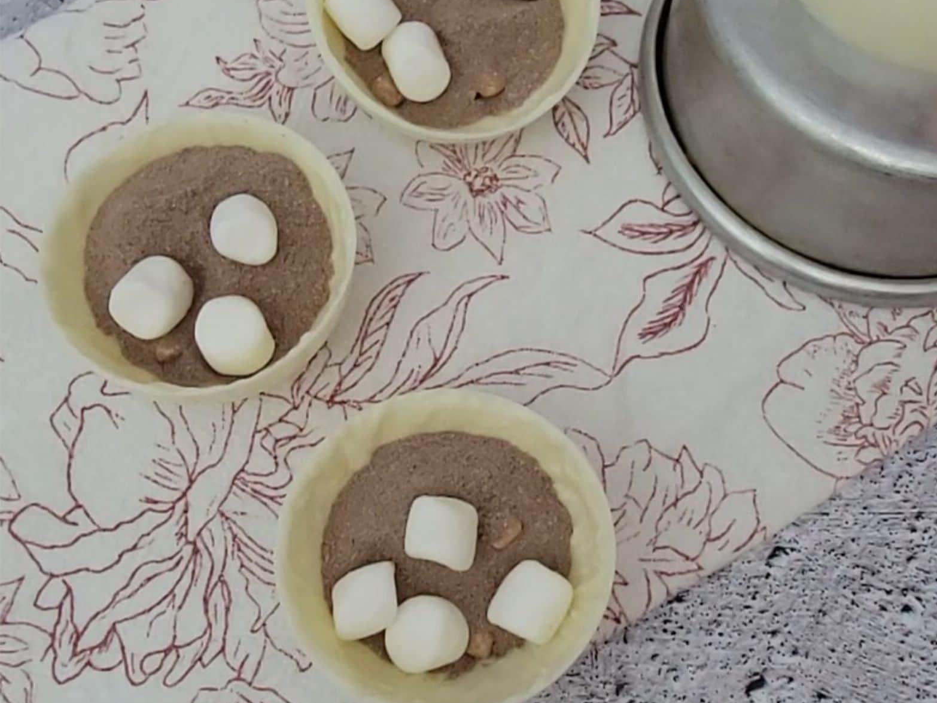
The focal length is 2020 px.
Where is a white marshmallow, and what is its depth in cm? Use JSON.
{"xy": [531, 602], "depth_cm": 35.2}
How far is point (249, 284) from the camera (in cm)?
37.4
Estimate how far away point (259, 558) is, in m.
0.376
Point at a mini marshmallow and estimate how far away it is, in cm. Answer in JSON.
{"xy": [151, 297], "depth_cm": 36.4}
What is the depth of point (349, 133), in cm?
40.6
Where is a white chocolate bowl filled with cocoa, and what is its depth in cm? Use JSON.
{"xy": [485, 672], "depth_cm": 35.5}
